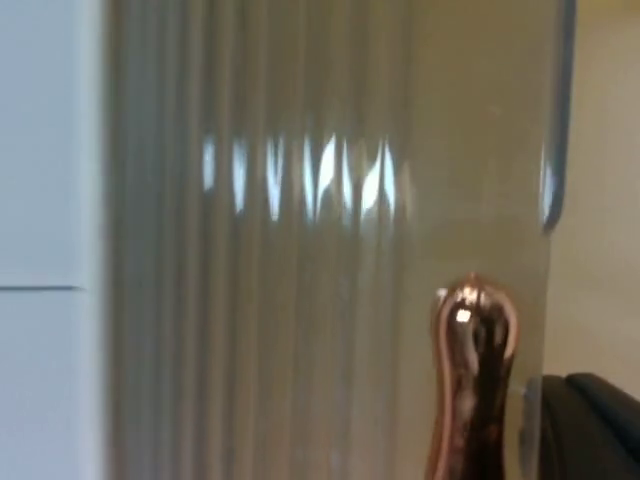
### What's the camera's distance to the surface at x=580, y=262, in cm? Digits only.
32.1

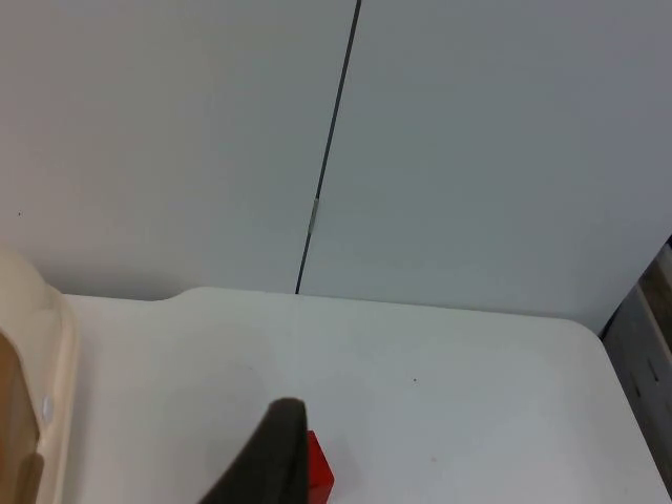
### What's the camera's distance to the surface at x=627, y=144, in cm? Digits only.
61.4

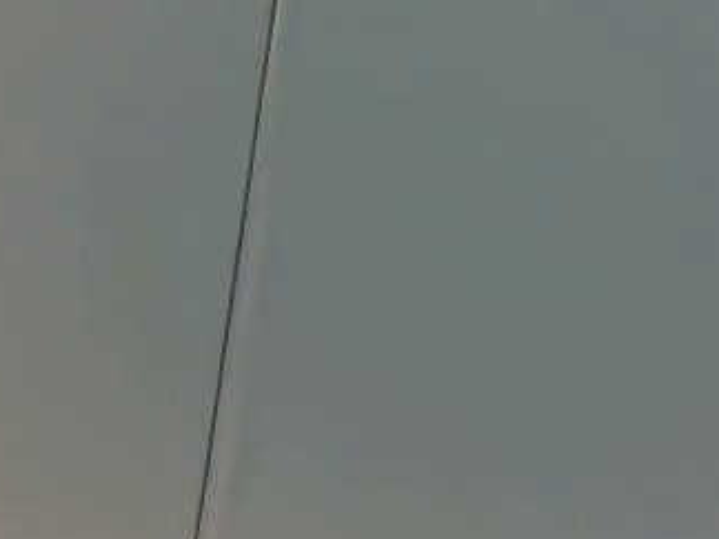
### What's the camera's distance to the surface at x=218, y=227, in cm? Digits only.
95.5

